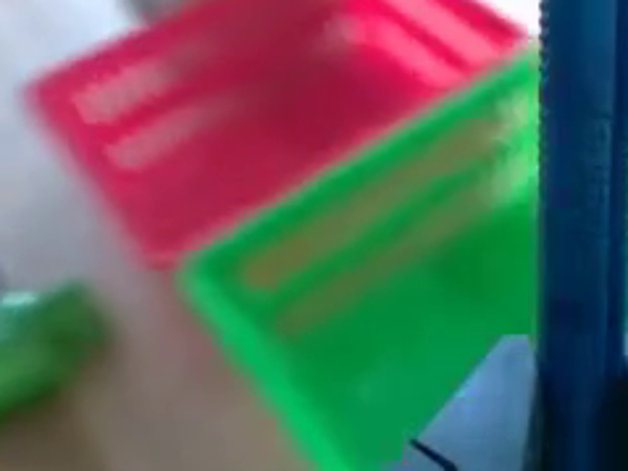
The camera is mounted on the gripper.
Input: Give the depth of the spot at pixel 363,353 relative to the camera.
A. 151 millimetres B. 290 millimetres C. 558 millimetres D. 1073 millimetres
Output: B.
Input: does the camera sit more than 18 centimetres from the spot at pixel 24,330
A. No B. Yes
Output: B.
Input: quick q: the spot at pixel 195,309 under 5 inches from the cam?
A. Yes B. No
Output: B.
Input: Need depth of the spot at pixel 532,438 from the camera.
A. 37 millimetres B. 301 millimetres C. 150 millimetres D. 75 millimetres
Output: D.
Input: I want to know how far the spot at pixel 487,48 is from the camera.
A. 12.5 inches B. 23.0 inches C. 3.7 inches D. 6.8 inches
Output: A.
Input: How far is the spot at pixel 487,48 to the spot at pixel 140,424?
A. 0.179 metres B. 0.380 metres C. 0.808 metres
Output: A.
